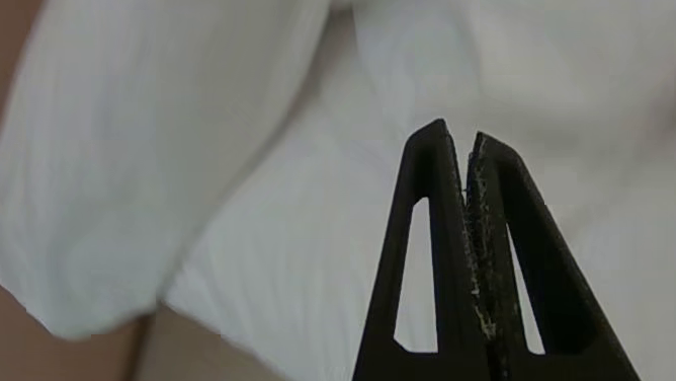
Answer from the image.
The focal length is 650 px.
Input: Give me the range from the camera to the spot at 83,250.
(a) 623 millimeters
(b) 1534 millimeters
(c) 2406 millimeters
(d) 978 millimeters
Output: (a)
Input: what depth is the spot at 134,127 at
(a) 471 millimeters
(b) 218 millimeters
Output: (a)
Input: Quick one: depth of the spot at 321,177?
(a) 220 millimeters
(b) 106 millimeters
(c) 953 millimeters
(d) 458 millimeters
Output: (d)
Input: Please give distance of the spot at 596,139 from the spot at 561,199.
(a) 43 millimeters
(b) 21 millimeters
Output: (a)
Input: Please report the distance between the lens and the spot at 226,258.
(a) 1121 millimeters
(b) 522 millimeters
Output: (b)
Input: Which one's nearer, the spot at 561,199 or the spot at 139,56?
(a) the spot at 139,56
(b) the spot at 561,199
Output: (b)
